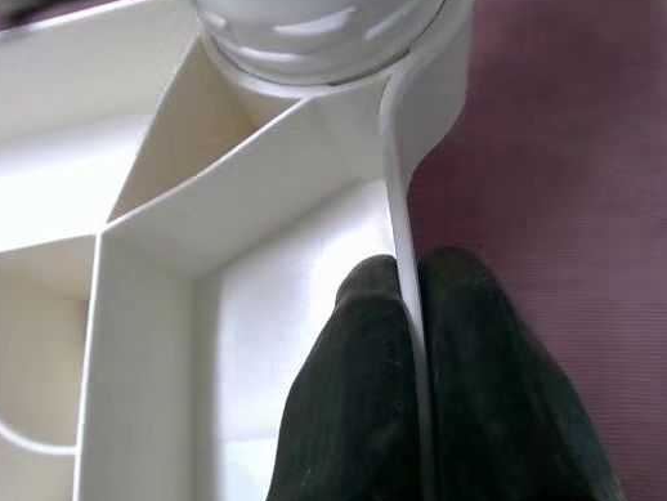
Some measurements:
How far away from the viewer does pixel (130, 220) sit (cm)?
13 cm
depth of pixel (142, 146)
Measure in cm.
14 cm
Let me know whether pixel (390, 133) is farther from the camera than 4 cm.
yep
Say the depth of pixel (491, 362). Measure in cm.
6 cm
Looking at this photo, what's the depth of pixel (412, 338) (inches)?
3 in
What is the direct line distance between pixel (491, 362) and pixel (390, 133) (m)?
0.05 m
